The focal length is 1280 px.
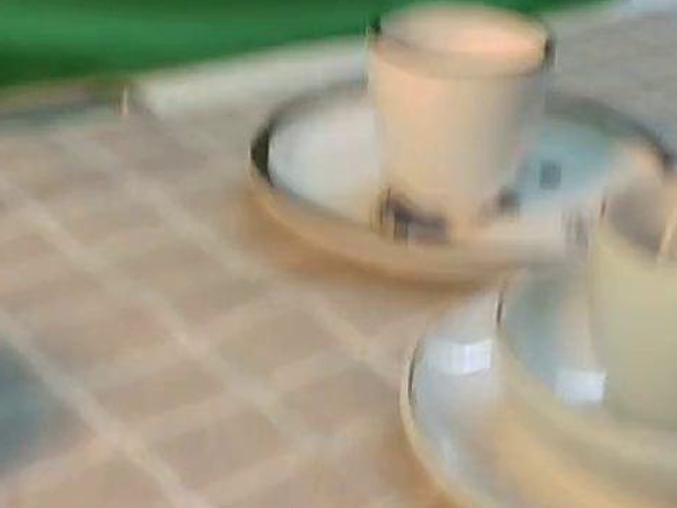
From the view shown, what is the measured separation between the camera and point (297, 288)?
1.625ft

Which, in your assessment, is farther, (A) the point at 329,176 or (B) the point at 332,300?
(A) the point at 329,176

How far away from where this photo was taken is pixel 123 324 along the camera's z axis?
468mm

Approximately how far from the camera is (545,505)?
370 mm

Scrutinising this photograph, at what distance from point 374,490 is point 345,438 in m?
0.028

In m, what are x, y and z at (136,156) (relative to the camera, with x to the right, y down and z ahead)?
(-0.091, -0.044, 0.596)

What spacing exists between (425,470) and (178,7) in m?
0.375

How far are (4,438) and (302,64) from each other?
355 millimetres

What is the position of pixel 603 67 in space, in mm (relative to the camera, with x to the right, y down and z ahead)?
(153, -108, 737)

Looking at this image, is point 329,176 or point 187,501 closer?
point 187,501

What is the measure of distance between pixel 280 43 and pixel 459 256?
0.919ft

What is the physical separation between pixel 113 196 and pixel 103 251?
0.049m

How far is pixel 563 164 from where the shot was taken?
59.7 centimetres

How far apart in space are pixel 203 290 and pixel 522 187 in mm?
163

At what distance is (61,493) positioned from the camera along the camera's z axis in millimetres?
386

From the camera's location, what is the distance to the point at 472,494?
36.3cm

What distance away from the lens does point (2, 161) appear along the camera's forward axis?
583 mm

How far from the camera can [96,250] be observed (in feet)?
1.695

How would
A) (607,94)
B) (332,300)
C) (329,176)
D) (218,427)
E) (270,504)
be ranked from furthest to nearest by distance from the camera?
(607,94)
(329,176)
(332,300)
(218,427)
(270,504)

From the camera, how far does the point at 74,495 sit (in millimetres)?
384

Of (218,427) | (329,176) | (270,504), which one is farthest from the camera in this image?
(329,176)

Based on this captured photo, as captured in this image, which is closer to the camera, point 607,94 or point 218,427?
point 218,427

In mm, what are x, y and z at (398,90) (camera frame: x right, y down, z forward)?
(24, -64, 507)
